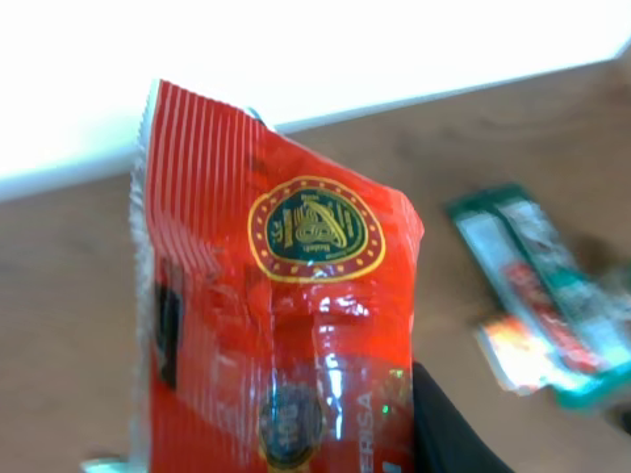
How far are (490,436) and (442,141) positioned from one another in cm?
41.6

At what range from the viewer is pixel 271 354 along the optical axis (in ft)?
0.230

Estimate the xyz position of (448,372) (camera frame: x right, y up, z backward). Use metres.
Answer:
(0.154, -0.157, -0.485)

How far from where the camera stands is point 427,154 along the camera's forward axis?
2.079ft

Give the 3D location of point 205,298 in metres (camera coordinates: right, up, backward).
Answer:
(-0.018, -0.010, -0.071)

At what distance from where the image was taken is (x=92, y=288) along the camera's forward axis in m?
0.468

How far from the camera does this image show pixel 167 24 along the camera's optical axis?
0.421m

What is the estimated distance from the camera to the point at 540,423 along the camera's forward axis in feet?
1.552

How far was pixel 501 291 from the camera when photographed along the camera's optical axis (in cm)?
53.2

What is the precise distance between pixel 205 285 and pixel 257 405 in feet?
0.068

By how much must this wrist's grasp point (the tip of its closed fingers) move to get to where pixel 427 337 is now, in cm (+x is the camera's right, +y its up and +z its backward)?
(13.0, -8.5, -40.5)

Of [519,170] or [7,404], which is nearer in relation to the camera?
[7,404]

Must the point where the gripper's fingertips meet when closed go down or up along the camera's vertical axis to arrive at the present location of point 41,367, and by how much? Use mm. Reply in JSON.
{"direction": "down", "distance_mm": 94}

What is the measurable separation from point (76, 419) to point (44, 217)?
230 mm

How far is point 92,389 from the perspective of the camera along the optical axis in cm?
42.3

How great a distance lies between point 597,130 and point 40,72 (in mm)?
820

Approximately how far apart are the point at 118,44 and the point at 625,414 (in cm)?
53.0

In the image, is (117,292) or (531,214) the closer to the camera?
(117,292)

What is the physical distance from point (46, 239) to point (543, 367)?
0.580 metres

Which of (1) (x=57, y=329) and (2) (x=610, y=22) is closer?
(1) (x=57, y=329)

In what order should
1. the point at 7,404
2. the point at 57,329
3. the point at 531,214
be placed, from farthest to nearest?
the point at 531,214 > the point at 57,329 > the point at 7,404

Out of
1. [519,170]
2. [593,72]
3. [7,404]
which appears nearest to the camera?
[7,404]

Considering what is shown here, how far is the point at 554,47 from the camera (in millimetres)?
717

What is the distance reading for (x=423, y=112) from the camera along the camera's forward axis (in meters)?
0.674

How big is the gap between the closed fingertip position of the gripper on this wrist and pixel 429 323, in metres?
0.441

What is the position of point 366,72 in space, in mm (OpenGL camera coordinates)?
(71, 228, -592)

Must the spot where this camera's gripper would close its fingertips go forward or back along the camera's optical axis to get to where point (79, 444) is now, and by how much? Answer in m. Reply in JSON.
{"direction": "forward", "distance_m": 0.305}
